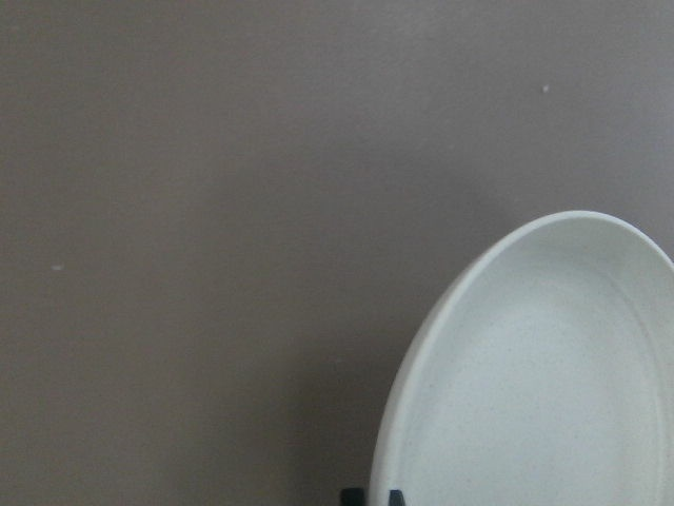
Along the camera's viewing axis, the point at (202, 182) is twenty centimetres out.
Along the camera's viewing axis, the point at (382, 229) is twenty-three centimetres out.
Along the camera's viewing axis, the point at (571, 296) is twenty-two centimetres out.
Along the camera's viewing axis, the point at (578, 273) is twenty-two centimetres out.
